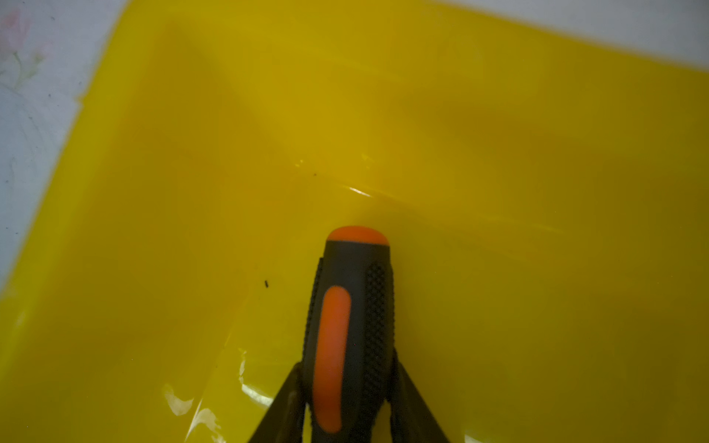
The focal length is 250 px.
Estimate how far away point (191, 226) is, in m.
0.08
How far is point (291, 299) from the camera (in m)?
0.11
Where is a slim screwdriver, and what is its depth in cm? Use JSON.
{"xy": [347, 306], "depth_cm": 7.4}
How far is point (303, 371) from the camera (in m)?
0.07
